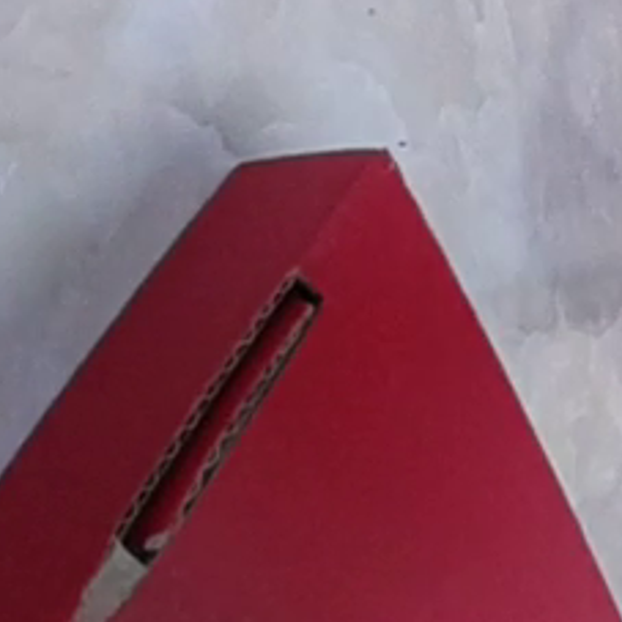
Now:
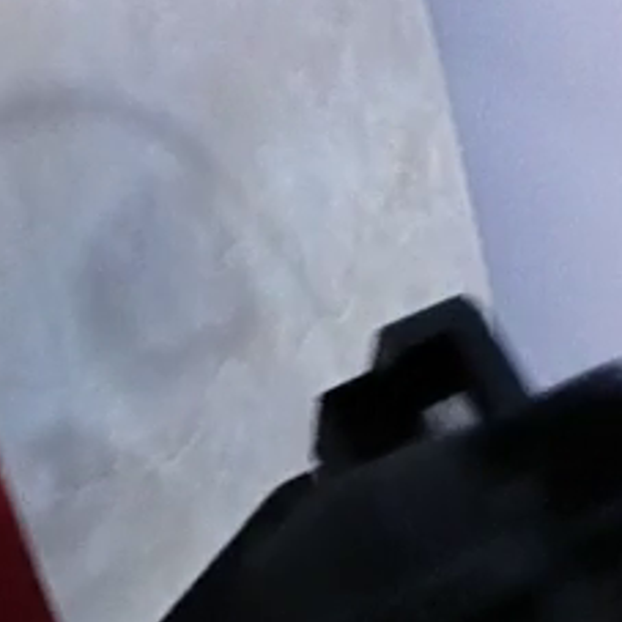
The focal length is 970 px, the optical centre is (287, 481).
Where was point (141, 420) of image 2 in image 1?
[581, 287]
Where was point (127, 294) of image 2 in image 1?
[583, 159]
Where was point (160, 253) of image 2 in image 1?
[610, 132]
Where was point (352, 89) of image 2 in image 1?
out of view
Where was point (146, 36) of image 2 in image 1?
out of view
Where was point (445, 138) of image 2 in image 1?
out of view
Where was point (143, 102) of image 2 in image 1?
out of view
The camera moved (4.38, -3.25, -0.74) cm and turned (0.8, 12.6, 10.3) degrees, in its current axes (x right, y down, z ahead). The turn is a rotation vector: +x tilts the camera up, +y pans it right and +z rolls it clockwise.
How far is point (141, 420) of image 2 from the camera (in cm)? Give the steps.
In image 1: (581, 287)
Lens distortion: too large to triangulate
Depth ~ 22.0 cm
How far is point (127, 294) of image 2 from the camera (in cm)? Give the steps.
In image 1: (583, 159)
Lens distortion: too large to triangulate
Depth ~ 21.8 cm
